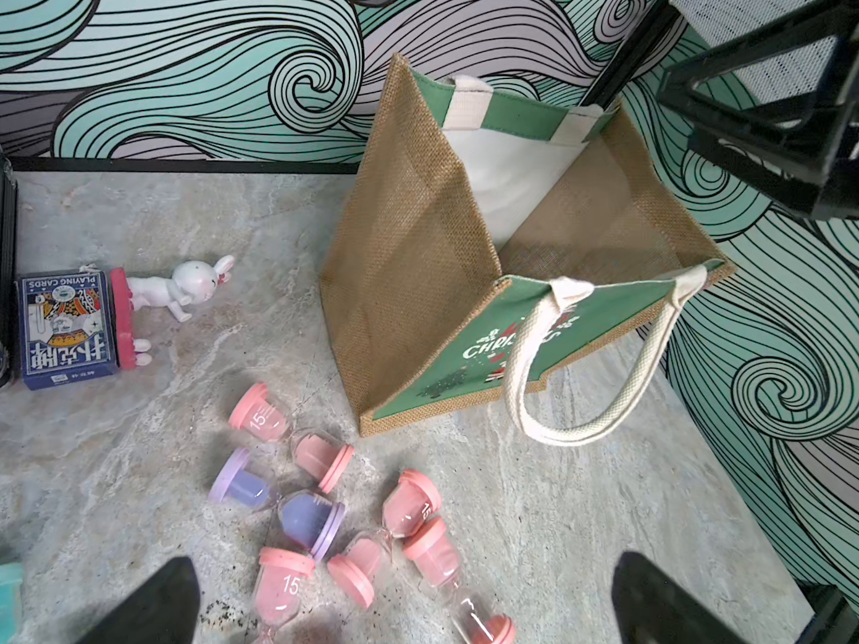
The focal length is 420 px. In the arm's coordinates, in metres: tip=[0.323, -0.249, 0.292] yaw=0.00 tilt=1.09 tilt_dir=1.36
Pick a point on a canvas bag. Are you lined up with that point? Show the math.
Canvas bag: at (456, 322)
Spot straight below the gripper: (273, 604)
Offset right in the image ~ 0.072 m
Offset up in the image ~ 0.140 m
Image right, in the arm's axes = (cos(yaw), sin(yaw)) = (cos(0.00), sin(0.00)) = (1.000, 0.000)
Image up, in the arm's axes = (-sin(yaw), cos(yaw)) = (0.000, 1.000)
Move = offset right * image right + offset up * image up = 0.072 * (1.000, 0.000) + 0.140 * (0.000, 1.000) = (0.072, 0.140) m
Target = tip + move = (0.323, -0.249) + (0.072, 0.140) = (0.395, -0.109) m
Distance to move = sqrt(0.072**2 + 0.140**2) = 0.157 m
Lined up (within 0.02 m)? 0.157 >= 0.02, so no
